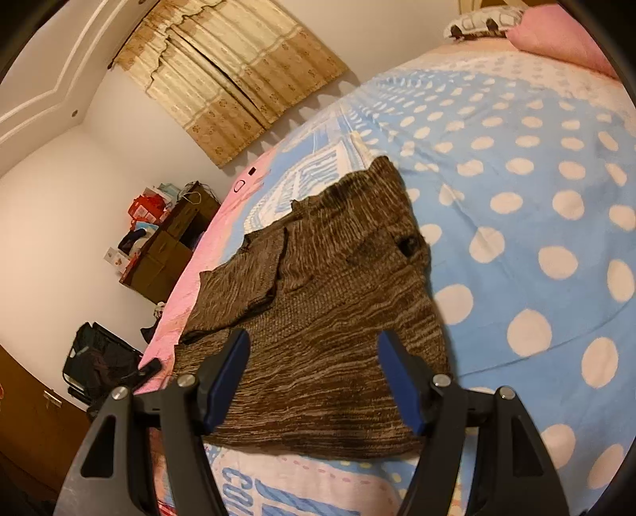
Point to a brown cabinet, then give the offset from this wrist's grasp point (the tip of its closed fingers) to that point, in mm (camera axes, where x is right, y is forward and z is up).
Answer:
[167,246], offset (-1113, 1515, 228)

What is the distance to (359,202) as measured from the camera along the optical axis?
278 millimetres

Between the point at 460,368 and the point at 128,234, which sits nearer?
the point at 460,368

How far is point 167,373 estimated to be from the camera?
369 millimetres

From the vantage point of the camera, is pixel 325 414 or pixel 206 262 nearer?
pixel 325 414

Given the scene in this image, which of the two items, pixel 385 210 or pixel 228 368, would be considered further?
pixel 385 210

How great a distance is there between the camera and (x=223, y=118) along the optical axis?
1.747 metres

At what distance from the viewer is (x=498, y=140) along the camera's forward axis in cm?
18.4

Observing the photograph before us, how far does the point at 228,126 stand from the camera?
71.07 inches

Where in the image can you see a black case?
[99, 361]

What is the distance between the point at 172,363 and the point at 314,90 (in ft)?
6.845

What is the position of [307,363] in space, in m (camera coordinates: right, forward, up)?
(-0.003, 0.191, -0.076)

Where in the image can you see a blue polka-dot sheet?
(536, 198)

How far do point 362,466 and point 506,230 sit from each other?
18.9 cm

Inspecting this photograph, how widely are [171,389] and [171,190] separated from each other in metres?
2.693

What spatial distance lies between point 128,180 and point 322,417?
291.6 centimetres

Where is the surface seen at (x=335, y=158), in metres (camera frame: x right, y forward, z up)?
(0.048, 0.451, 0.226)

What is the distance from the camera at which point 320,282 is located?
0.238 meters

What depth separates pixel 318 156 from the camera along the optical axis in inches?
21.25

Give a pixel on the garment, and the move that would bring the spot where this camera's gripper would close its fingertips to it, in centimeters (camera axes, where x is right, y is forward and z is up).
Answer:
(329, 313), offset (1.5, 7.7, 0.1)

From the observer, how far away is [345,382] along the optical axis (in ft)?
0.510
